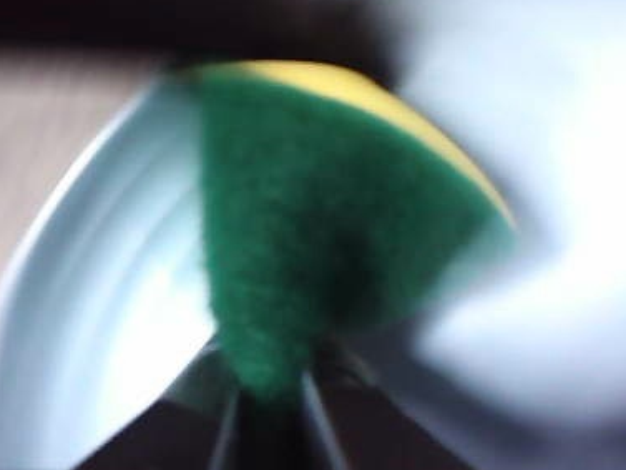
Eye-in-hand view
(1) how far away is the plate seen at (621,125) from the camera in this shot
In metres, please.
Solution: It's 0.185 meters away.
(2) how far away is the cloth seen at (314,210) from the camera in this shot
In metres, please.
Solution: It's 0.131 meters away.
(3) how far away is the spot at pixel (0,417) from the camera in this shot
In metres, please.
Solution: It's 0.218 meters away.
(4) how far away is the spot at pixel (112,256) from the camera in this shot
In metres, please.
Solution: It's 0.226 meters away.
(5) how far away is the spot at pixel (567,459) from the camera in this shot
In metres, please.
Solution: It's 0.190 meters away.
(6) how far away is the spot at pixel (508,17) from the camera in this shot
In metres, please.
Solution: It's 0.193 meters away.
